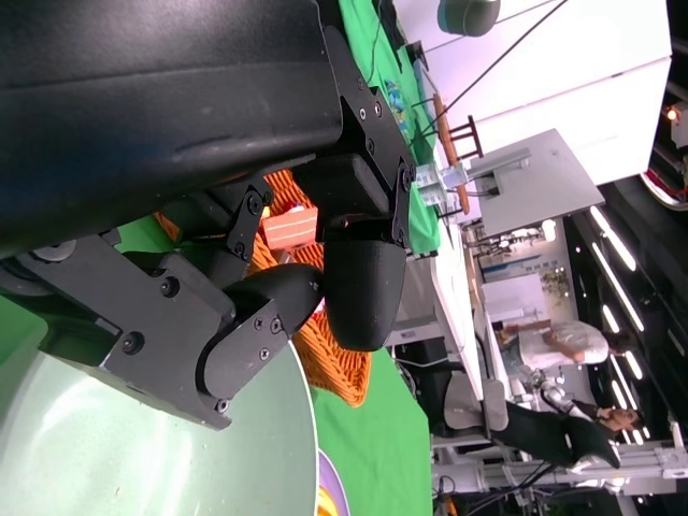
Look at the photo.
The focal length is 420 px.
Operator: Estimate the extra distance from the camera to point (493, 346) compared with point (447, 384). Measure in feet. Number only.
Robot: 1.9
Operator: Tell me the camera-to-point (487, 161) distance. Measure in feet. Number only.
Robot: 5.0
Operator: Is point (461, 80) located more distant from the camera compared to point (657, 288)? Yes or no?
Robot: no
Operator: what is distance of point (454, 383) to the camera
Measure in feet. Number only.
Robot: 6.5
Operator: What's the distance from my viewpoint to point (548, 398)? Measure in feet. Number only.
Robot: 7.2
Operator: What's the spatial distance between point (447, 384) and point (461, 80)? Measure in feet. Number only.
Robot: 4.6
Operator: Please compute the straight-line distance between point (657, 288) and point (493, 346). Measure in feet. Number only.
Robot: 9.7
